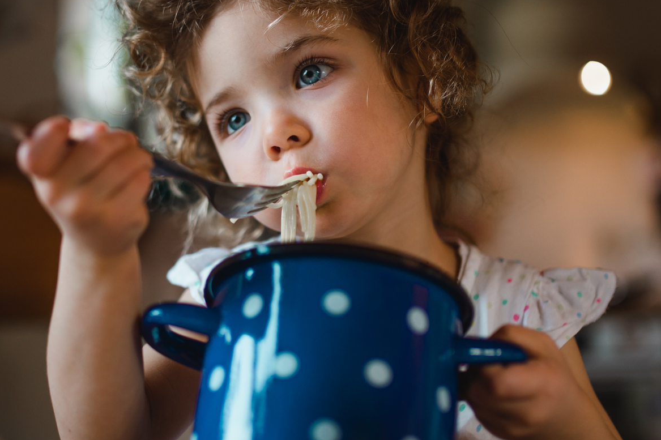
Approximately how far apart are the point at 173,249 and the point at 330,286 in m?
1.19

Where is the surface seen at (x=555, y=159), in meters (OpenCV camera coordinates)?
(1.14, -0.31, 4.46)

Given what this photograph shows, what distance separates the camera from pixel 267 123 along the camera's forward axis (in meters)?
0.66

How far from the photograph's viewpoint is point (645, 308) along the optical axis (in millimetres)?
3686

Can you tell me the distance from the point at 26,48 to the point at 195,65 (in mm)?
1840

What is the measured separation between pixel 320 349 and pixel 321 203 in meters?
0.32

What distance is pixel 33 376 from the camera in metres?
1.60

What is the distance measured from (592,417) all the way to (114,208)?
0.29 metres

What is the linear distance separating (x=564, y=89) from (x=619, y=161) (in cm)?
45

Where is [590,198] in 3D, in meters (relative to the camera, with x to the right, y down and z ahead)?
(1.30, -0.11, 4.43)

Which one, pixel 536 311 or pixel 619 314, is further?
pixel 619 314

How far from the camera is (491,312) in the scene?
81 centimetres

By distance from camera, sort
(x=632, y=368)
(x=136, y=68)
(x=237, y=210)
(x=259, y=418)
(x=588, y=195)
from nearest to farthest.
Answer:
(x=259, y=418) → (x=237, y=210) → (x=136, y=68) → (x=632, y=368) → (x=588, y=195)

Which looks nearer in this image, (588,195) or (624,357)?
(624,357)

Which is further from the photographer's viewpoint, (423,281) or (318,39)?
(318,39)

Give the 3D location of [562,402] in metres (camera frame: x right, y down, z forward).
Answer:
(0.12, 0.09, 0.46)

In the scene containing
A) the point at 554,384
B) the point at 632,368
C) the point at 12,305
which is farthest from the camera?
the point at 632,368

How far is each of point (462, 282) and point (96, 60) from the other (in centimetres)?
169

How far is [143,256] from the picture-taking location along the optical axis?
4.53 ft

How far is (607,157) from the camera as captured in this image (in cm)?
440

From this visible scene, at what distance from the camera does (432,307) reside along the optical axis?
39 centimetres

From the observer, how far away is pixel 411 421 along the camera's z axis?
0.37 m

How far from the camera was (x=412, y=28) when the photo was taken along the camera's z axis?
77cm
